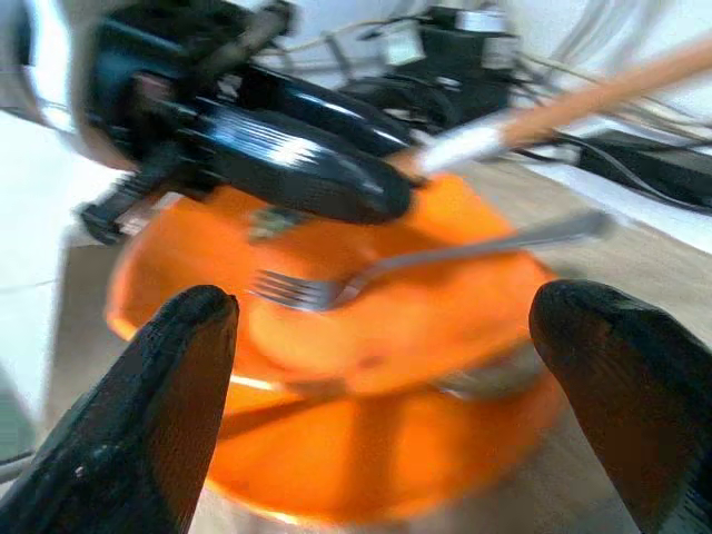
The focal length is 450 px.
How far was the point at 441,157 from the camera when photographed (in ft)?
0.406

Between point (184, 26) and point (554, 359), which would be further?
point (184, 26)

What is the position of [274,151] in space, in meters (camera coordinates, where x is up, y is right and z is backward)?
(0.031, -0.022, -0.126)

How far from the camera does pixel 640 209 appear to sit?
38.5 cm

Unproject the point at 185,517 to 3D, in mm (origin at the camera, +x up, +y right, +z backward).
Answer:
(-40, -26, -70)

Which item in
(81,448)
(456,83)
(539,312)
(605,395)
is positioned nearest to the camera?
(81,448)

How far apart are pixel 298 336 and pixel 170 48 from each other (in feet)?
0.494

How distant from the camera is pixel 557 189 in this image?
41.6cm

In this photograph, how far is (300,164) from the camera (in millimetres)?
125

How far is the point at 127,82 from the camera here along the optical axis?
12.8 cm

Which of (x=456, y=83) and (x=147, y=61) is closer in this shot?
(x=147, y=61)

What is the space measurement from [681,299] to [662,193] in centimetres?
16.6

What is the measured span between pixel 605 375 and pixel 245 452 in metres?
0.141

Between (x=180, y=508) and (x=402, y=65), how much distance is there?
0.582m

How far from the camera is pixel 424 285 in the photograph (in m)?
0.245

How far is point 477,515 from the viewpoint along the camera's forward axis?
0.542 feet

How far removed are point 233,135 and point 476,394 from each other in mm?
150

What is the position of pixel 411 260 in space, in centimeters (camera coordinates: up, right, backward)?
(0.1, 3.0, -23.0)

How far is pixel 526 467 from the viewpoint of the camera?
0.181 m

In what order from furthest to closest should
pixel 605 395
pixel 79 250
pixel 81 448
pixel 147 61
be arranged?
pixel 79 250, pixel 147 61, pixel 605 395, pixel 81 448

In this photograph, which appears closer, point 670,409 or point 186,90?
point 670,409

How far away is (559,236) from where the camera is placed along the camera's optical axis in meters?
0.205

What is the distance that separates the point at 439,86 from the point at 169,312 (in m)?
0.543
